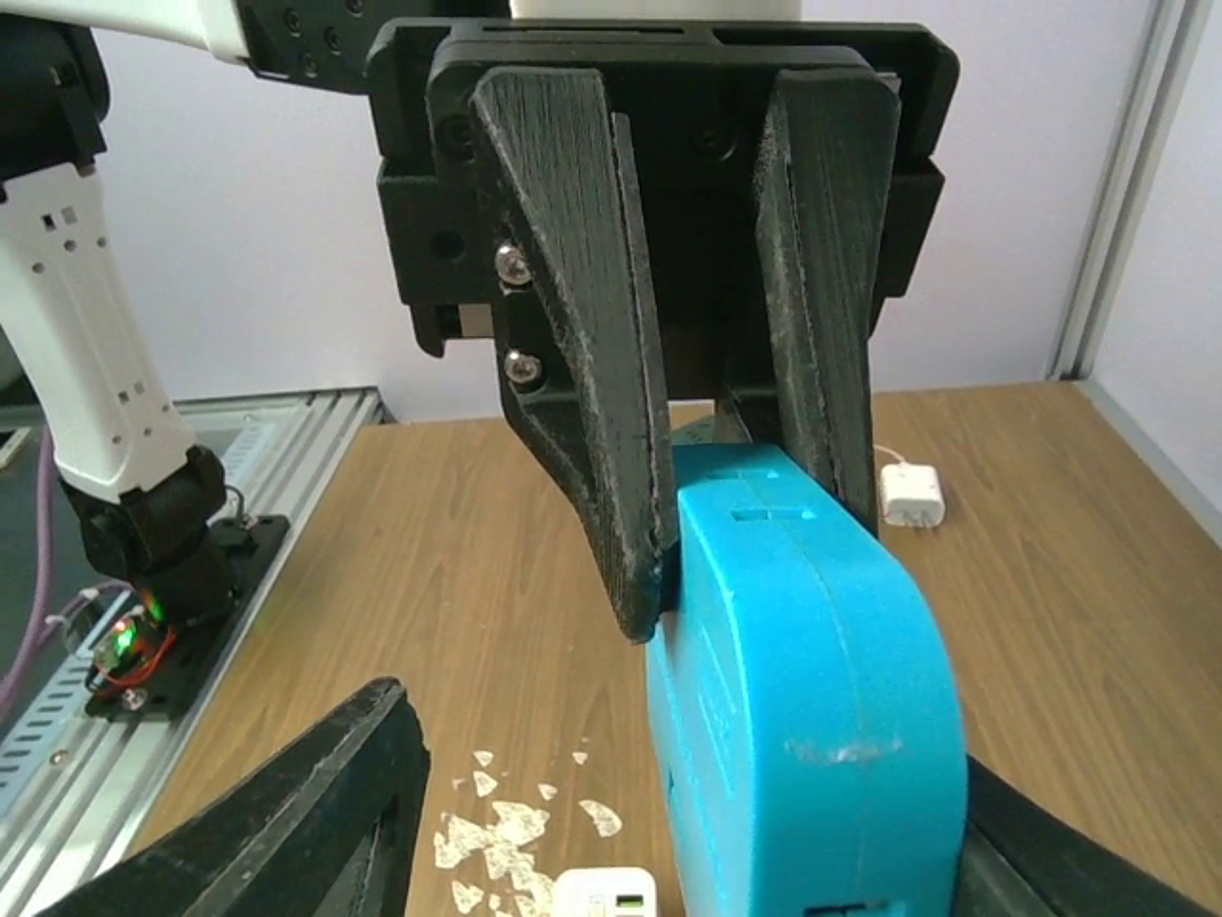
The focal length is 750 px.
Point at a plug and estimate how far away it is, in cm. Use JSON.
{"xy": [909, 488], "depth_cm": 56.2}
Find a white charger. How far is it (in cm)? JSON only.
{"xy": [613, 889], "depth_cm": 35.0}
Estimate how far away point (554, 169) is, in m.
0.100
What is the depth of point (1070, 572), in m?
0.516
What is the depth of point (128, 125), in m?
0.664
